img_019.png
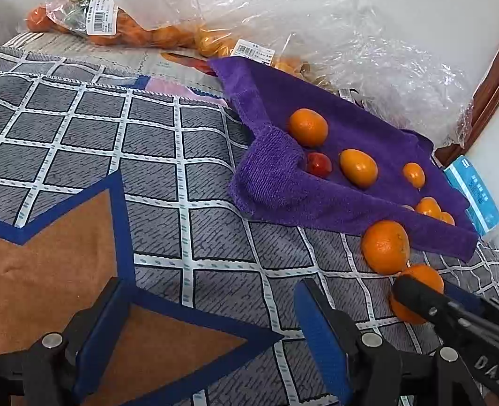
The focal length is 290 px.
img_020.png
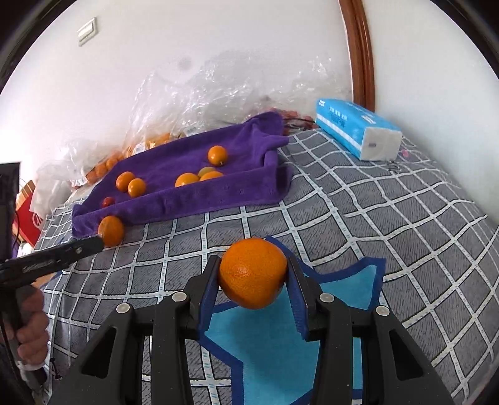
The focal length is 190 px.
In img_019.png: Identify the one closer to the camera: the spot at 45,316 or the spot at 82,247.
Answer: The spot at 45,316 and the spot at 82,247 differ in depth, and the closer of them is the spot at 45,316.
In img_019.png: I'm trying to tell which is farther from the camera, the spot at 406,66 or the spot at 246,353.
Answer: Of the spot at 406,66 and the spot at 246,353, the more distant from the viewpoint is the spot at 406,66.
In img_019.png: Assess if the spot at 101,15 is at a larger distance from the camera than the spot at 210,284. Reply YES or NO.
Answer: YES
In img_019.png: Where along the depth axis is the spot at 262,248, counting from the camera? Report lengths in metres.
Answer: The picture puts the spot at 262,248 at a depth of 0.170 m.
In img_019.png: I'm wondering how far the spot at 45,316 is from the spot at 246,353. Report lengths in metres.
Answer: The spot at 246,353 and the spot at 45,316 are 0.087 m apart.
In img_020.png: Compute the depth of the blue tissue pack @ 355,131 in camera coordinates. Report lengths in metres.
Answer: The distance between the lens and the blue tissue pack @ 355,131 is 0.226 m.
